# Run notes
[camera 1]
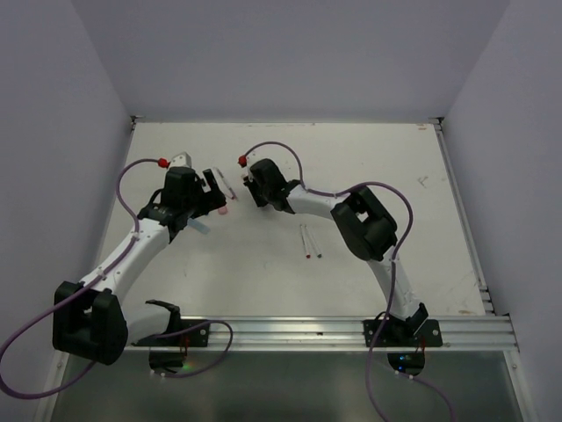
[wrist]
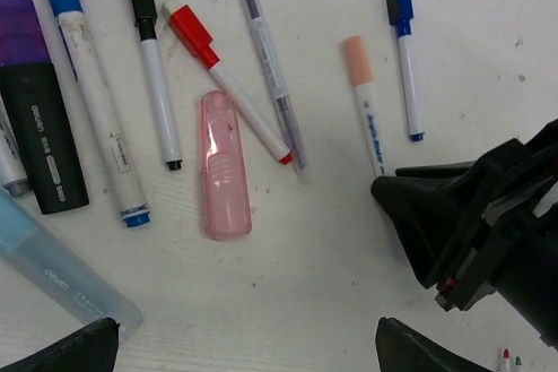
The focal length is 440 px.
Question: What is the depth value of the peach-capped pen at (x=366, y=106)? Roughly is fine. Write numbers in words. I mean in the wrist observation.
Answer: twelve inches

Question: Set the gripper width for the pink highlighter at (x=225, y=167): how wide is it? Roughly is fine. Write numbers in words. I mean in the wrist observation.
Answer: one inch

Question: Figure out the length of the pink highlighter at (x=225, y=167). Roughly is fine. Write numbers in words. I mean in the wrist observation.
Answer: three inches

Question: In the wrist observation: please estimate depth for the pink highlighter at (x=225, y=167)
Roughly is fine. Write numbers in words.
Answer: ten inches

